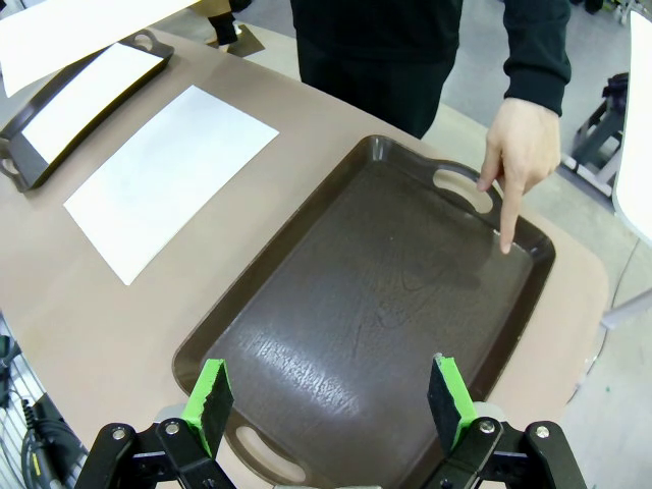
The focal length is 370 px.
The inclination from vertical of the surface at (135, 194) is 89 deg.
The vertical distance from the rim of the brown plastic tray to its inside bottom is 17 mm.
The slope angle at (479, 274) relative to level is 1 deg.
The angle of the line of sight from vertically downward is 25 deg.
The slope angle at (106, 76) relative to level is 1 deg.
